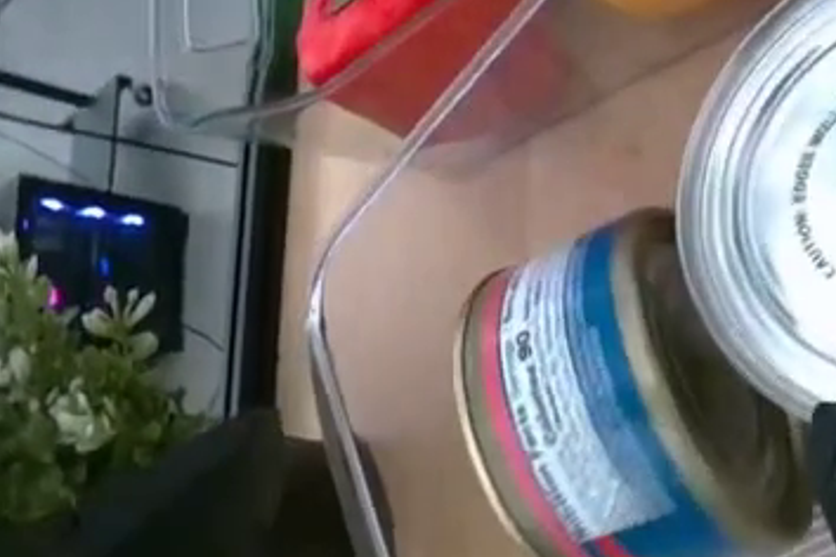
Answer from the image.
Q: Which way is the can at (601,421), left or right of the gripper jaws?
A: right
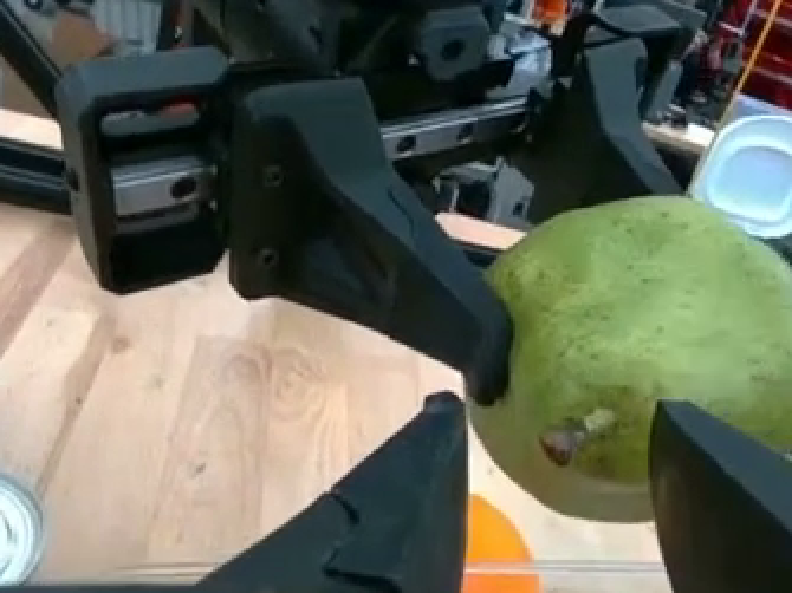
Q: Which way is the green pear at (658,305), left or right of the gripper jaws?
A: right
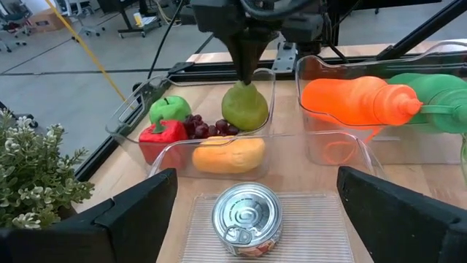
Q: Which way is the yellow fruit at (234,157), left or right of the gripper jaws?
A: left
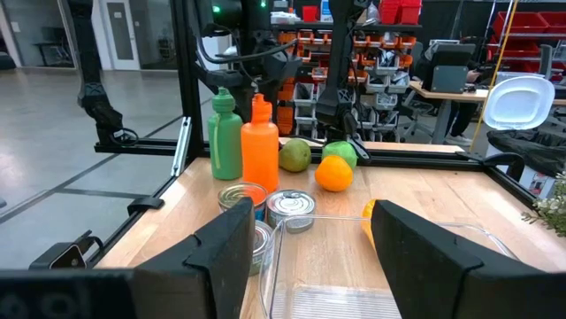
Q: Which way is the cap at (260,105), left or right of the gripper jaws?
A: left
